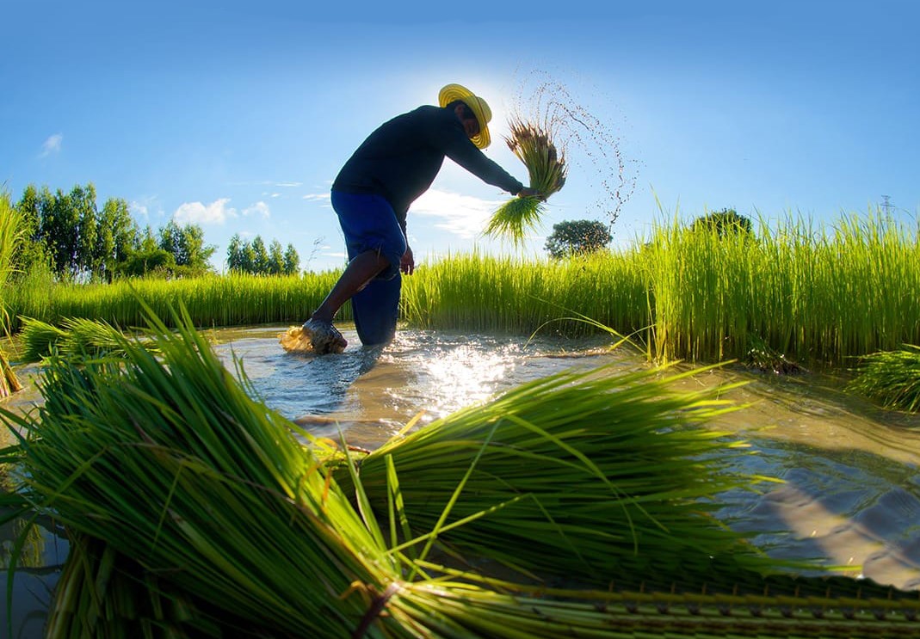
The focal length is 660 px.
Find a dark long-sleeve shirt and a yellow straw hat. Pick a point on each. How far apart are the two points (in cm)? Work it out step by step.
Dark long-sleeve shirt: pixel (415, 159), depth ≈ 319.0 cm
Yellow straw hat: pixel (473, 106), depth ≈ 327.4 cm
Difference in the image plane ≈ 39.8 cm
Depth difference = 327.4 − 319.0 = 8.4 cm
Total distance = √(difference in the image plane² + depth difference²) = √(39.8² + 8.4²) = 40.7 cm
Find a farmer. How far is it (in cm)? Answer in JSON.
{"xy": [389, 204], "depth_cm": 317.8}
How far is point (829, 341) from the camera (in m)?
2.70
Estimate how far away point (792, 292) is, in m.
2.65
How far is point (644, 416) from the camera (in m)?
1.20
